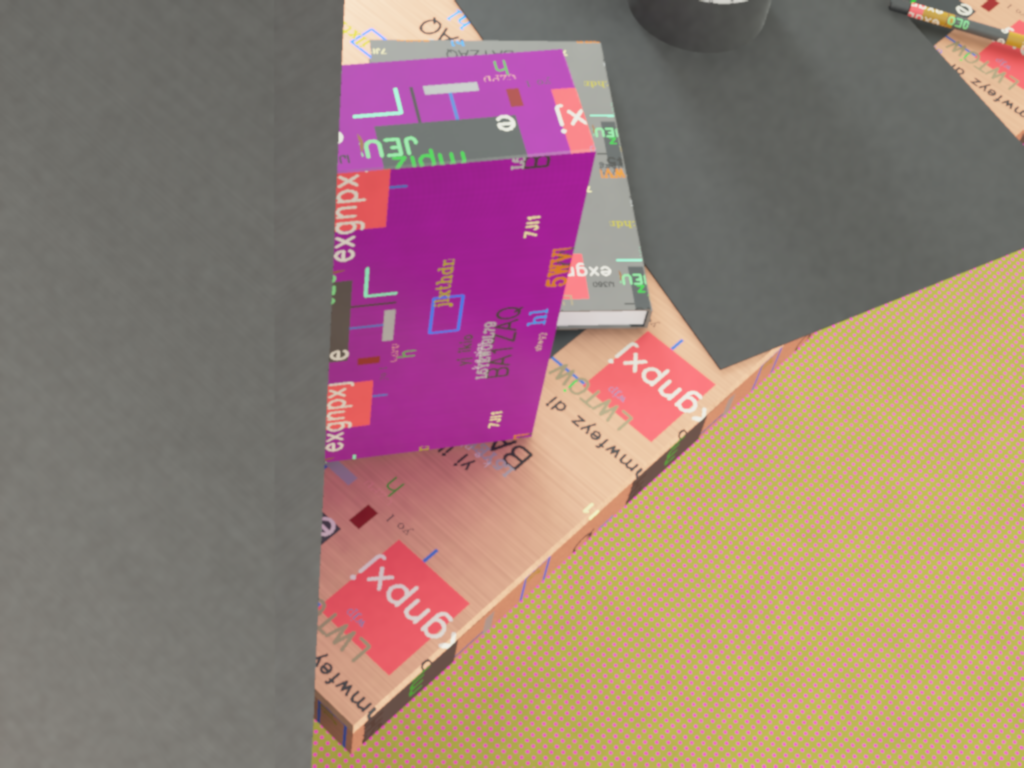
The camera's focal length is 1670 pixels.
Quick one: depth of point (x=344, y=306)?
718 millimeters
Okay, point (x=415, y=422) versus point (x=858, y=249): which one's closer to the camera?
point (x=415, y=422)
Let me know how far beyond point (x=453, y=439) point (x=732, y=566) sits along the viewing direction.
1050 millimeters
